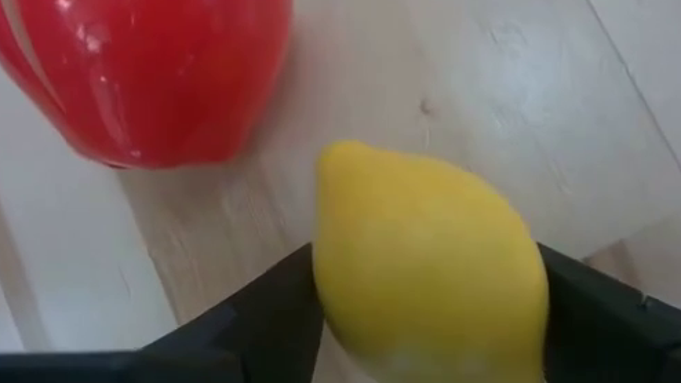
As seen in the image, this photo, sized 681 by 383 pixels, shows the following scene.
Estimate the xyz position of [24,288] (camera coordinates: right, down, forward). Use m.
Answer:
(-0.088, 0.027, 0.132)

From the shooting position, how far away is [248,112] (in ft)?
0.315

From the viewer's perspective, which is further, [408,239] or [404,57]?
[404,57]

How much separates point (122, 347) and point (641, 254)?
0.449 ft

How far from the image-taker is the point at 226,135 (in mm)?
96

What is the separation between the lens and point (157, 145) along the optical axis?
0.286 feet

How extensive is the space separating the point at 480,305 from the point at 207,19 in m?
0.066

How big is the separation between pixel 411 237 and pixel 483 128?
5.0 cm

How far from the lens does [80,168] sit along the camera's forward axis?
131mm

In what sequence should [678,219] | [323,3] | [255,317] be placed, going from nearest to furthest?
1. [255,317]
2. [678,219]
3. [323,3]

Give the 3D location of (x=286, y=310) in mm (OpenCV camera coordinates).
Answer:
(-9, 20, 76)

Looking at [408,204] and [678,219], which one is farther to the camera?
[678,219]

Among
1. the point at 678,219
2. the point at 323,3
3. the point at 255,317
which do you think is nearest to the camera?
the point at 255,317

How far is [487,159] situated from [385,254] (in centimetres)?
5.0

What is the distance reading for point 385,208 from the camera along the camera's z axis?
0.076 m

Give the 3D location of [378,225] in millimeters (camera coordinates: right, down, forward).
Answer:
(6, 6, 75)

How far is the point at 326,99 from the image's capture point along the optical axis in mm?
118

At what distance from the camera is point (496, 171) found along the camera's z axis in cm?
10.8

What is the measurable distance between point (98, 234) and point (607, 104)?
0.138m

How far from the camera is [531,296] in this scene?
0.235ft

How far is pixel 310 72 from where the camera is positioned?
119 mm

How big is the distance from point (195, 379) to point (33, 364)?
15 millimetres

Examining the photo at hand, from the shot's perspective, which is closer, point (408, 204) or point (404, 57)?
point (408, 204)
